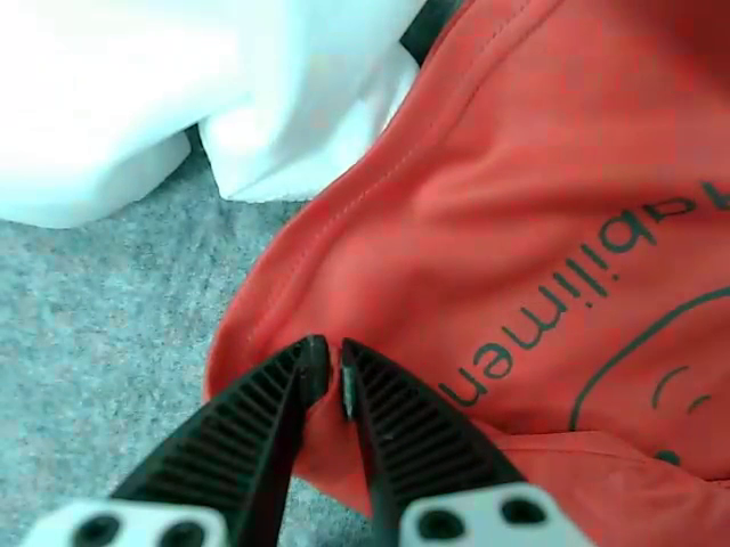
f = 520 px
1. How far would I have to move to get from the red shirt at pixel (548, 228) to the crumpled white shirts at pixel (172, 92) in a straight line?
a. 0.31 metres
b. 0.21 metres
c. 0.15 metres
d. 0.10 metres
d
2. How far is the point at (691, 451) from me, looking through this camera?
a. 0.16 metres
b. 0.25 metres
a
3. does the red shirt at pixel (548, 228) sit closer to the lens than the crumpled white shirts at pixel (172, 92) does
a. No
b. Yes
a
